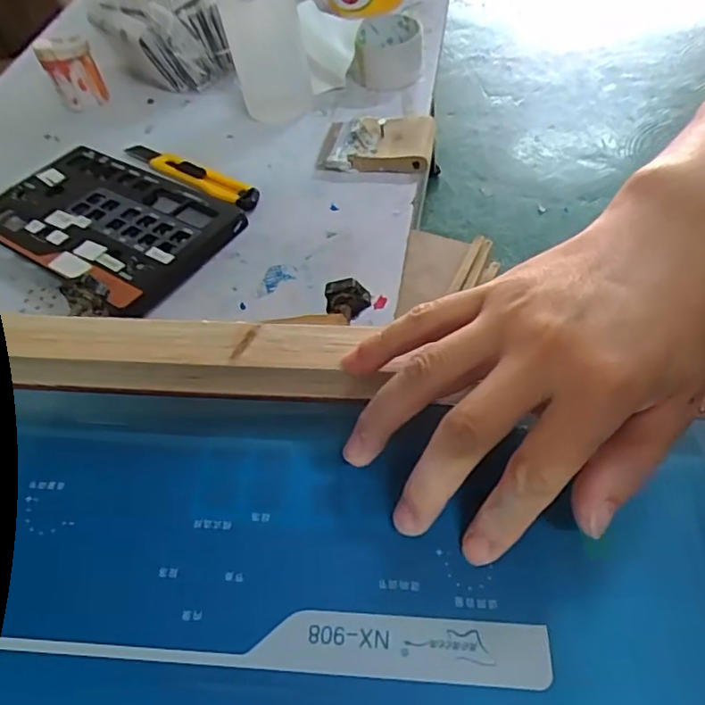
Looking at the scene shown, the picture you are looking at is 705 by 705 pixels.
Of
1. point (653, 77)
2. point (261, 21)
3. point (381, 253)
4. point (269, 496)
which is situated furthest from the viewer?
point (653, 77)

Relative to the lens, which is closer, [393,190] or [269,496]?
[269,496]

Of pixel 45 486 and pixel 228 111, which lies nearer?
pixel 45 486

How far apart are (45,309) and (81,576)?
331 millimetres

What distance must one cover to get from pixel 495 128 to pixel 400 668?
174.6 centimetres

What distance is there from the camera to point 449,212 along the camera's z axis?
61.71 inches

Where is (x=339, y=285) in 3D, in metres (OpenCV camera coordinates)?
(-0.009, -0.048, 0.410)

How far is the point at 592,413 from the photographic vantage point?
0.218m

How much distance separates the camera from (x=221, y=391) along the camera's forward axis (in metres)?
0.308

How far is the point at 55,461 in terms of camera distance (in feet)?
0.955

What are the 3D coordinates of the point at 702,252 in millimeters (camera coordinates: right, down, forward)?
(146, -42, 241)

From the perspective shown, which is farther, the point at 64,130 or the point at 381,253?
the point at 64,130

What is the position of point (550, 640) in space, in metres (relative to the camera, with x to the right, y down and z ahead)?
(0.081, 0.117, 0.236)

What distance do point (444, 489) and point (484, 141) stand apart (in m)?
1.633

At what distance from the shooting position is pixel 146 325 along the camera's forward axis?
307 millimetres

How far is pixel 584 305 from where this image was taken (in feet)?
0.756

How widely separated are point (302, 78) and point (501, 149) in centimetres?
114.7

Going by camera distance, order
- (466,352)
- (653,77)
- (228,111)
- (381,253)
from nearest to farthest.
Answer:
(466,352)
(381,253)
(228,111)
(653,77)

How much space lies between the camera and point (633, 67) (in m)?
1.877

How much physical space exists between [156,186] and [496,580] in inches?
19.60

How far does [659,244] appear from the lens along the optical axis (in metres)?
0.245

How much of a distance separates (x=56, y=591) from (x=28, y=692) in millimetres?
39

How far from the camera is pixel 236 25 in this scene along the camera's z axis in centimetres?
57.7
